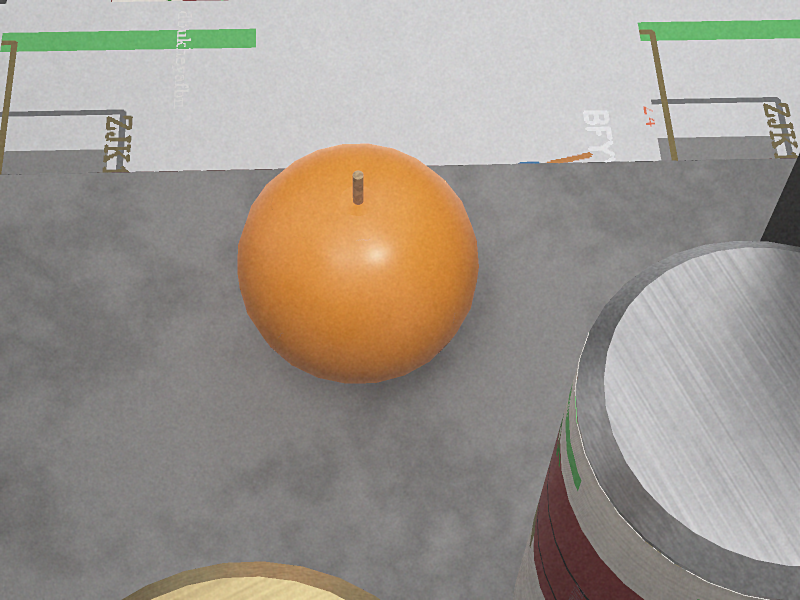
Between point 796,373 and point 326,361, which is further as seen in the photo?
point 326,361

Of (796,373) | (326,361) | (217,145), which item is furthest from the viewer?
(217,145)

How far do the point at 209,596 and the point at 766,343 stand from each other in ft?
0.33

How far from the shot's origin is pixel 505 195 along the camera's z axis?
396 mm

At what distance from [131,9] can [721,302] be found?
0.824ft

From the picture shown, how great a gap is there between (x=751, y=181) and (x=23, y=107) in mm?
212

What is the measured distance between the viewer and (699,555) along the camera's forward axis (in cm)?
21.5

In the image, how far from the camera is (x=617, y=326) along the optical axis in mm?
234

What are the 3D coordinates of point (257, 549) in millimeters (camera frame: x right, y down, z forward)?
(-35, 61, 340)

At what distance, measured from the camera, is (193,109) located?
16.08 inches

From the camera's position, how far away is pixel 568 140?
0.41m

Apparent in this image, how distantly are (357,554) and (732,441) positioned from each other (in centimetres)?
13.9

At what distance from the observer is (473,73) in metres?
0.42

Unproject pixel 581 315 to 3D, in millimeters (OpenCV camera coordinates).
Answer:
(49, 4, 376)

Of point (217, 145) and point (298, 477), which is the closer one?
point (298, 477)

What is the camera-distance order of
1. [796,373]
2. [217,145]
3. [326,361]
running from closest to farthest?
[796,373], [326,361], [217,145]

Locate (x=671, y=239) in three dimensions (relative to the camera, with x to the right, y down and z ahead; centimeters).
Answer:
(7.6, -1.7, 39.0)

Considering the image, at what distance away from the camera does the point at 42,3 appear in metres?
0.43

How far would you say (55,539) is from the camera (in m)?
0.34

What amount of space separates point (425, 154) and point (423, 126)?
0.033 feet

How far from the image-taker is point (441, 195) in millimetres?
336

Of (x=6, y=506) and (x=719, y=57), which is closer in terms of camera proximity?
(x=6, y=506)

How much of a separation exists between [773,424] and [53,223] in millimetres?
229
